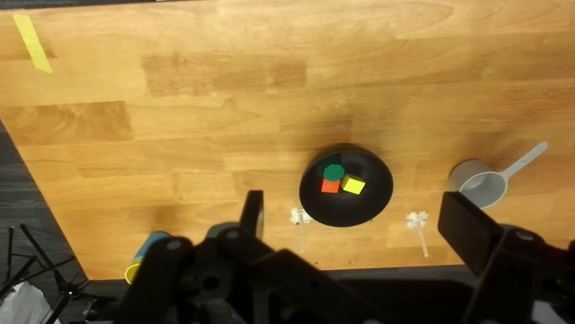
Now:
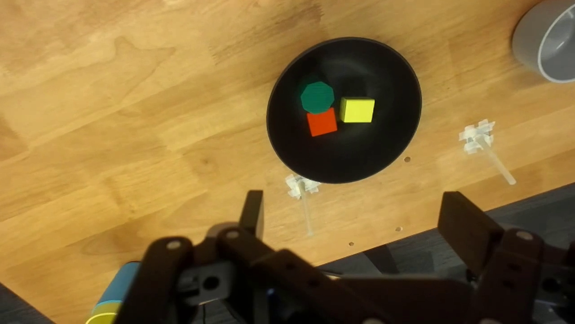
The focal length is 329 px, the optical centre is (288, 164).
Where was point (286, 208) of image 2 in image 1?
[284, 227]
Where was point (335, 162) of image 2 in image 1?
[329, 210]
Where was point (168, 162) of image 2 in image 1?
[221, 175]
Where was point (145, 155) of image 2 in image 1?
[209, 167]
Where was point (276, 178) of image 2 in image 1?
[285, 206]
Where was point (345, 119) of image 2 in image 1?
[344, 188]
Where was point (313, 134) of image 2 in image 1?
[322, 190]
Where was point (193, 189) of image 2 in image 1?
[229, 197]
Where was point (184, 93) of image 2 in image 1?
[252, 140]
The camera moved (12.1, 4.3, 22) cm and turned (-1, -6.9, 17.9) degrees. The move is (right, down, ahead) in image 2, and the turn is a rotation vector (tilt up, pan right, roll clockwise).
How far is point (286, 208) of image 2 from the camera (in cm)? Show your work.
Same point in image 1: (284, 227)
Lens distortion: small
With the camera's turn undone = (284, 227) rotated by (1, 6.9, -17.9) degrees = (342, 214)
Shift in x = 342 − 286 = 56 px
Pixels from centre = 342 − 288 = 54 px
Depth = (focal length × move right − pixels from centre × move ahead) ÷ shift = (329 × 12.1 − 54 × 22) ÷ 56 = (3980.9 − 1188) ÷ 56 = 2792.9 ÷ 56 = 49.9 cm
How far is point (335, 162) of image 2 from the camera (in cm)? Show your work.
Same point in image 1: (329, 210)
Lens distortion: small
With the camera's turn undone = (329, 210) rotated by (1, 6.9, -17.9) degrees = (381, 184)
Shift in x = 381 − 335 = 46 px
Pixels from centre = 381 − 288 = 93 px
Depth = (focal length × move right − pixels from centre × move ahead) ÷ shift = (329 × 12.1 − 93 × 22) ÷ 46 = (3980.9 − 2046) ÷ 46 = 1934.9 ÷ 46 = 42.1 cm
